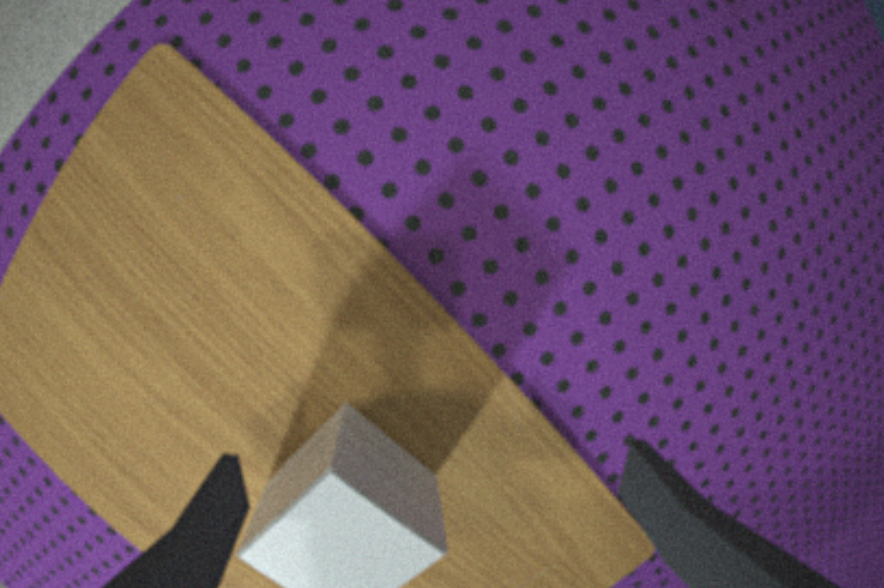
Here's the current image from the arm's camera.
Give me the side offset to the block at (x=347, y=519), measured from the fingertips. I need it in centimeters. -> left by 2.5 centimeters
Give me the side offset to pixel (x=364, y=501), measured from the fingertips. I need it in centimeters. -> left by 1.9 centimeters
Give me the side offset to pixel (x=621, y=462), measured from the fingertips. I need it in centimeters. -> right by 9.6 centimeters
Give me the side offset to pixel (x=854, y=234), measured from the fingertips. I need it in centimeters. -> right by 24.4 centimeters
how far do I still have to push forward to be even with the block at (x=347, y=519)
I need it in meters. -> approx. 0.029 meters
